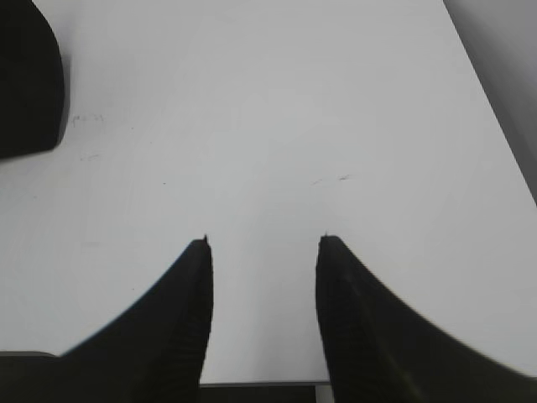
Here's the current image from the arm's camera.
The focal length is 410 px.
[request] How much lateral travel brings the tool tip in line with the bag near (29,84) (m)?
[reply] It comes to 0.201 meters to the left.
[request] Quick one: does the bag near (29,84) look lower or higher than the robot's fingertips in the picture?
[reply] In the picture, the bag near (29,84) appears higher than the robot's fingertips.
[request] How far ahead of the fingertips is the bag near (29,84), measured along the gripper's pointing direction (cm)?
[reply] Close to 27.3 centimeters.
